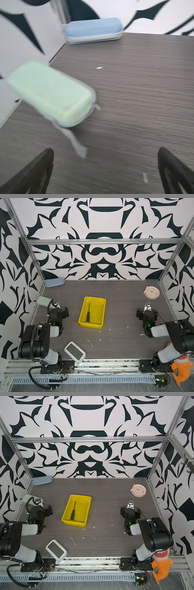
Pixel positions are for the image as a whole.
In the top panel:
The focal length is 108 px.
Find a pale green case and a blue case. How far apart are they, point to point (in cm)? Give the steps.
Pale green case: pixel (49, 90), depth ~ 17.7 cm
Blue case: pixel (92, 28), depth ~ 31.9 cm
Difference across the image ~ 18.5 cm
Depth difference = 31.9 - 17.7 = 14.2 cm
Total distance = sqrt(difference across the image**2 + depth difference**2) = sqrt(18.5**2 + 14.2**2) = 23.3 cm
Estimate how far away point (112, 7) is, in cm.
36.6
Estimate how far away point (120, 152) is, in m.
0.155
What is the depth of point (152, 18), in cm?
36.8
